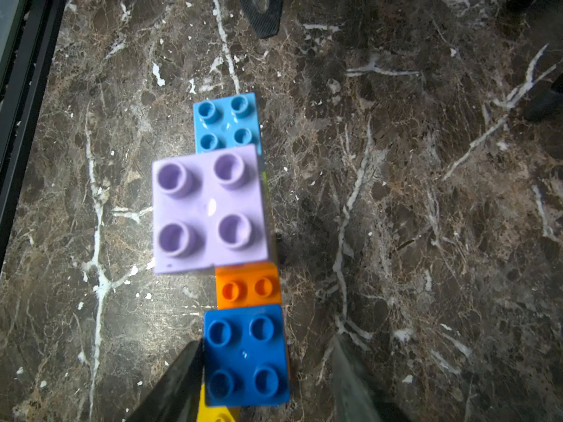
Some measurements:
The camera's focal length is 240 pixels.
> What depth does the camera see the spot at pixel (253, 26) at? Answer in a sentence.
The spot at pixel (253, 26) has a depth from the camera of 166 mm.
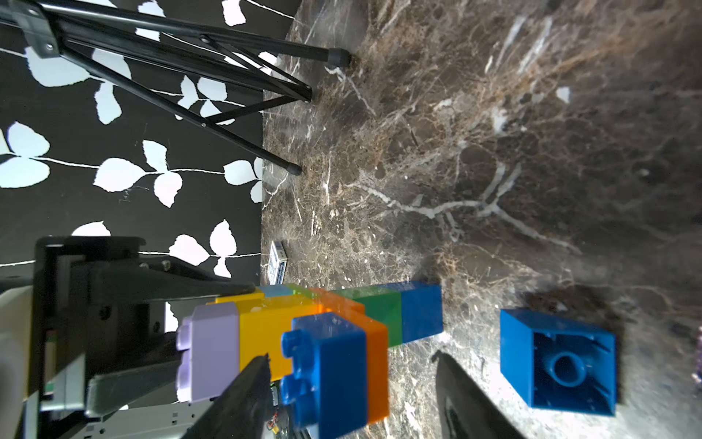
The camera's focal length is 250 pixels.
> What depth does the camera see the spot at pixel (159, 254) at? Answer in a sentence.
The spot at pixel (159, 254) has a depth from the camera of 691 mm.
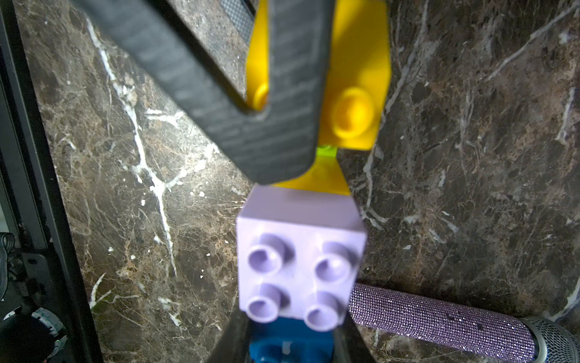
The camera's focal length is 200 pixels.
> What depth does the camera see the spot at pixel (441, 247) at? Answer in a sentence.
The spot at pixel (441, 247) has a depth from the camera of 220 mm.
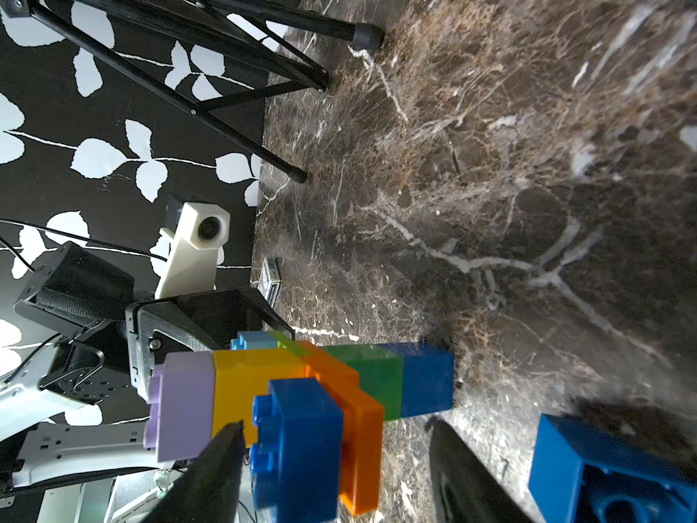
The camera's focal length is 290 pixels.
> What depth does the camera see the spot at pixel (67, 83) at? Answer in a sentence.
The spot at pixel (67, 83) has a depth from the camera of 594 mm.
